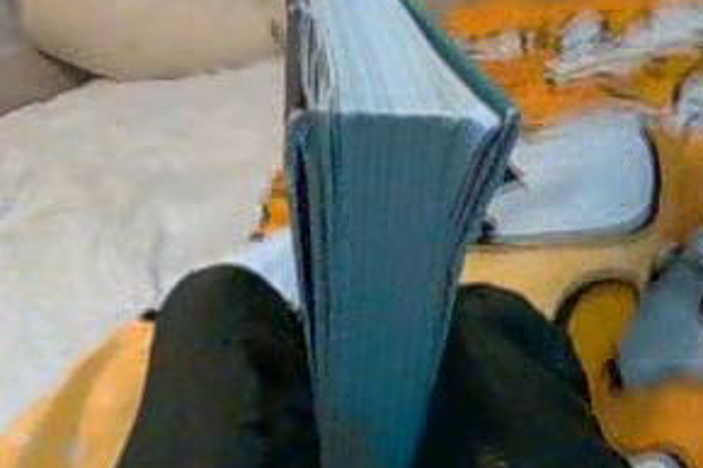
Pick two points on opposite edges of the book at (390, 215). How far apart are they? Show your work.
Physical size ~ 1.3 cm
Edges: (294, 215), (483, 215)
Apparent size = 483 - 294 = 189 px
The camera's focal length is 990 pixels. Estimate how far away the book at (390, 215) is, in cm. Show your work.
Distance = focal length * physical size / apparent size = 990 * 1.3 / 189 = 6.8 cm
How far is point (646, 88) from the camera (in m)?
0.77
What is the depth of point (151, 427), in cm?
6.8
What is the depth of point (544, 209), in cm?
40.4
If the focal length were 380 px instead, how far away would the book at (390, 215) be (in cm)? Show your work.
Distance = focal length * physical size / apparent size = 380 * 1.3 / 189 = 2.6 cm
